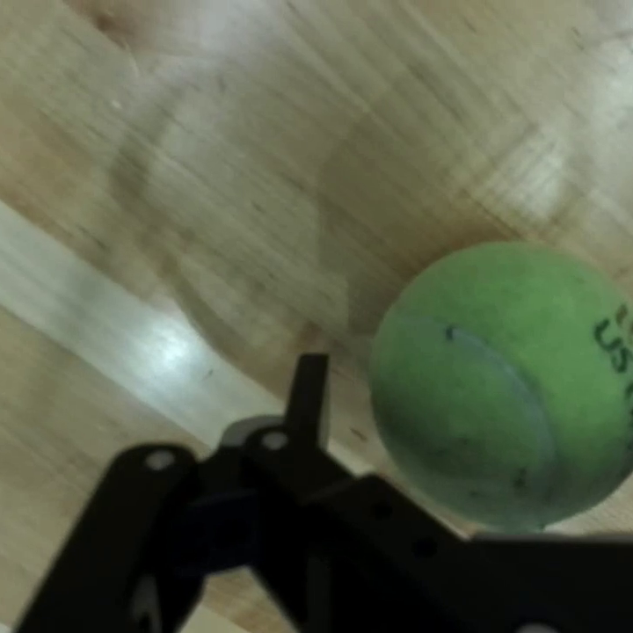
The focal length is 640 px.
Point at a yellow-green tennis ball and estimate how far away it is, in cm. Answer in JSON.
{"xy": [516, 389], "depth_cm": 12.2}
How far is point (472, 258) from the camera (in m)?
0.139
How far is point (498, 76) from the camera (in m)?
0.160
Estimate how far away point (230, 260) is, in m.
0.179
